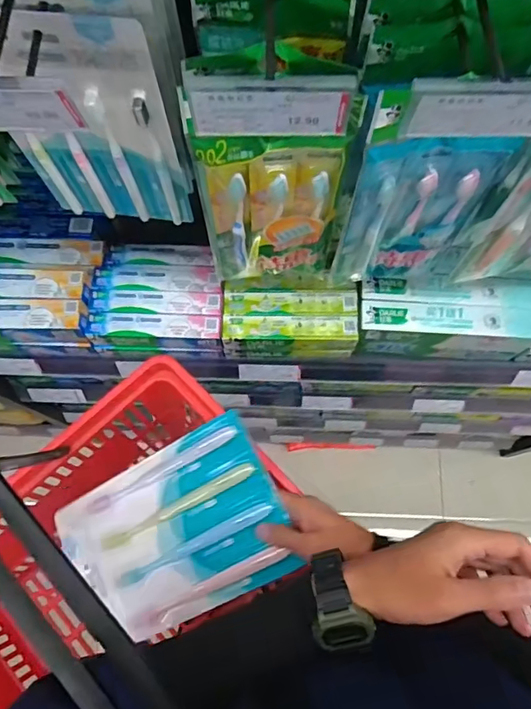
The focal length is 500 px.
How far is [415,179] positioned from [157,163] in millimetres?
247

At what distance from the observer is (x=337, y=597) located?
1.114 ft

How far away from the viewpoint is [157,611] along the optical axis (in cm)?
49.3

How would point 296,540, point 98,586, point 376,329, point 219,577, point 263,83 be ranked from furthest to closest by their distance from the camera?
1. point 376,329
2. point 98,586
3. point 219,577
4. point 296,540
5. point 263,83

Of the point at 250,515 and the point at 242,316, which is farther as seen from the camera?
the point at 242,316

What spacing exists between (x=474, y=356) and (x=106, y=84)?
584 mm

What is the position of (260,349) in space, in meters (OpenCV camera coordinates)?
(-0.006, -0.007, 0.698)

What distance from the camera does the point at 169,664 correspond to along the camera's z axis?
0.358m

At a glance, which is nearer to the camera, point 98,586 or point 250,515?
point 250,515

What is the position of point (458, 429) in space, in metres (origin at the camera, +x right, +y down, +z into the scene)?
(0.457, 0.177, 1.169)

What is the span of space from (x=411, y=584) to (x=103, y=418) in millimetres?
364

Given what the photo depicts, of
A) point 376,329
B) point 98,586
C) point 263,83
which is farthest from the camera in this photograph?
point 376,329

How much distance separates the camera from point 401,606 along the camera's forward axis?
329 millimetres

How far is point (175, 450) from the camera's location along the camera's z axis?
516 mm

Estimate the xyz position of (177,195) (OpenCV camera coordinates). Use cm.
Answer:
(-9.6, -17.4, 54.9)

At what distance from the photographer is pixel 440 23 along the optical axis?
0.370m

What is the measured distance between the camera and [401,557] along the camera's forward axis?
34.5cm

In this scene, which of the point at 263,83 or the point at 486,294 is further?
the point at 486,294

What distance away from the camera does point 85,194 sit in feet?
1.856

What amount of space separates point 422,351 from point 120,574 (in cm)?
48.3

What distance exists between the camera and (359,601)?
0.335 metres

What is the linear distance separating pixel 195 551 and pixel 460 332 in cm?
43.0

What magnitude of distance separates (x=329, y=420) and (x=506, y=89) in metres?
0.916
